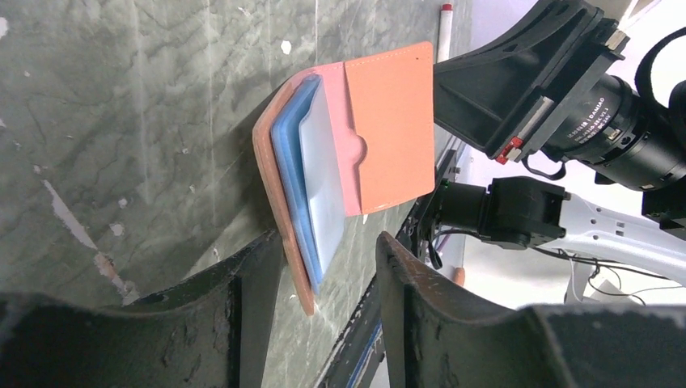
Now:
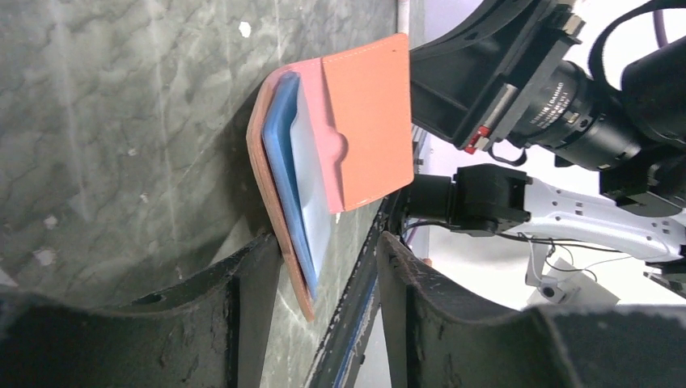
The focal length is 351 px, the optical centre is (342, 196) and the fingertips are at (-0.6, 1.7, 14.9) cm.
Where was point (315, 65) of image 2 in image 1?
[338, 68]
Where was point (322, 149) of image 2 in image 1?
[341, 150]
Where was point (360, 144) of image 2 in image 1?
[379, 148]
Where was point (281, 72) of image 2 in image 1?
[304, 74]
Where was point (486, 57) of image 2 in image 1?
[524, 69]
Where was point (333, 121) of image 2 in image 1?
[353, 124]
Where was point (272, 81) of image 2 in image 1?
[294, 81]
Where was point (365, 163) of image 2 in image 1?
[384, 167]
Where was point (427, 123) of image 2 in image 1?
[461, 131]
